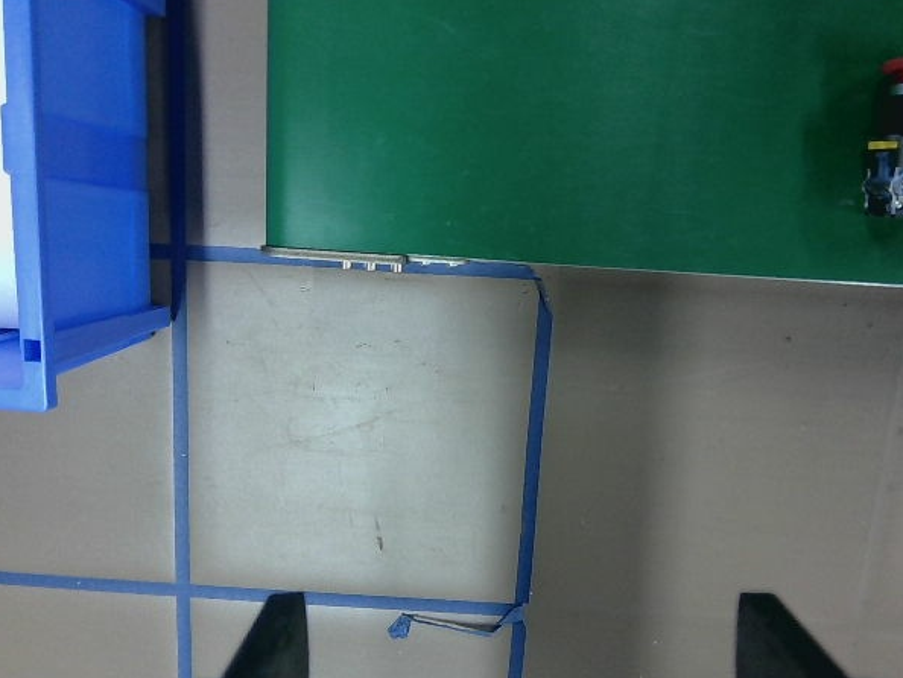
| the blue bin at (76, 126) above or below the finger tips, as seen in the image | Above |
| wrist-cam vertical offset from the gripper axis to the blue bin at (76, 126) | Up by 150mm |
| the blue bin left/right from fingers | Left by 217mm |
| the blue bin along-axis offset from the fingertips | 215mm |
